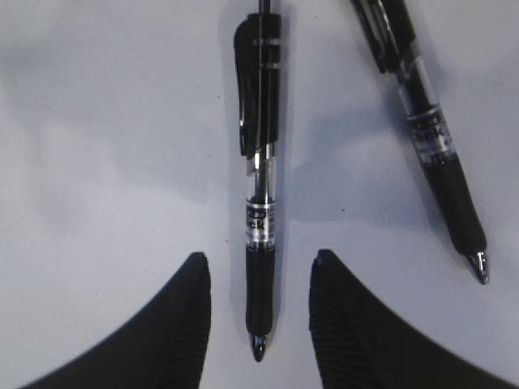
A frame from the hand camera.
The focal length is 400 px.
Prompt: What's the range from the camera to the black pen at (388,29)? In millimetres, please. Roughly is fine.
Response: 129 mm.

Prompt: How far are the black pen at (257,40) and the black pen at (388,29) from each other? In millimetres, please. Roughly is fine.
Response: 42 mm.

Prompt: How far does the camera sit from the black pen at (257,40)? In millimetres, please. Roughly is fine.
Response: 132 mm.

